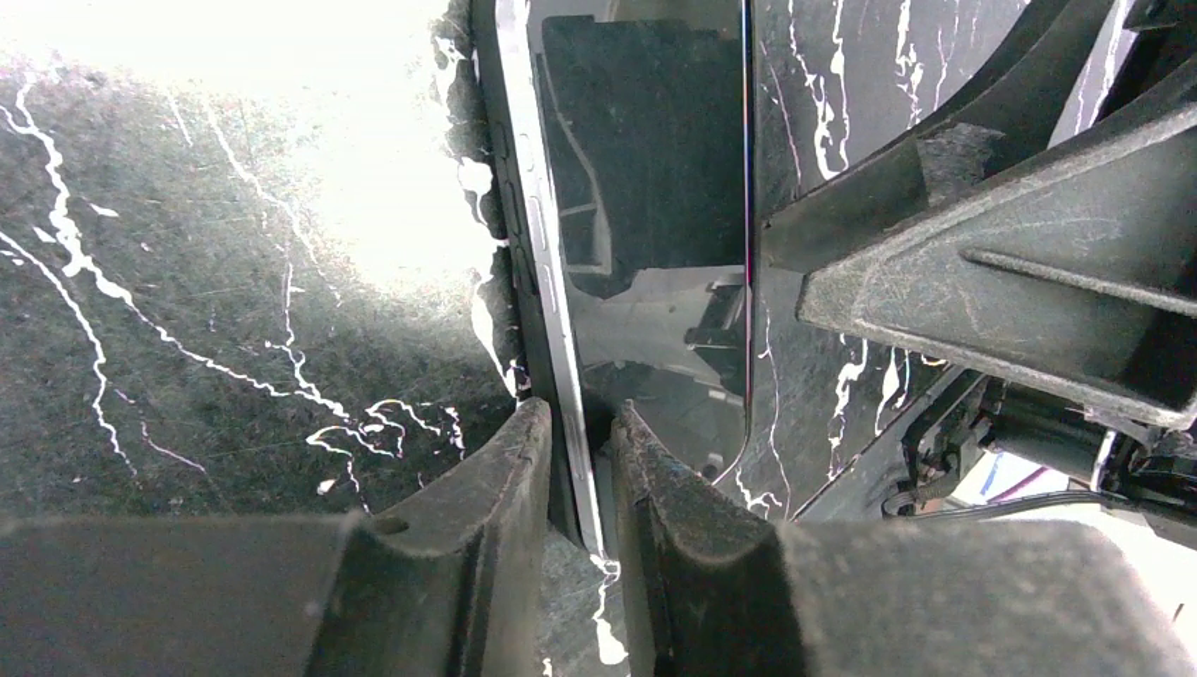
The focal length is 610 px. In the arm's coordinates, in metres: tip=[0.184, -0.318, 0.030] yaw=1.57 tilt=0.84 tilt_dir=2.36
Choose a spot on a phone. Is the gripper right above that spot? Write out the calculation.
Phone: pixel (613, 78)
Spot straight below the gripper: (577, 417)
Error right in the image ~ 0.006 m
Error up in the image ~ 0.076 m
Image right, in the arm's axes = (cos(yaw), sin(yaw)) = (cos(1.57), sin(1.57)) = (0.001, 1.000)
Image up, in the arm's axes = (-sin(yaw), cos(yaw)) = (-1.000, 0.001)
Move = error right * image right + error up * image up = 0.006 * (0.001, 1.000) + 0.076 * (-1.000, 0.001) = (-0.076, 0.006) m
Goal = tip + move = (0.184, -0.318) + (-0.076, 0.006) = (0.108, -0.312) m
Distance to move = sqrt((-0.076)**2 + 0.006**2) = 0.076 m
Lined up (within 0.02 m)? 0.076 >= 0.02, so no
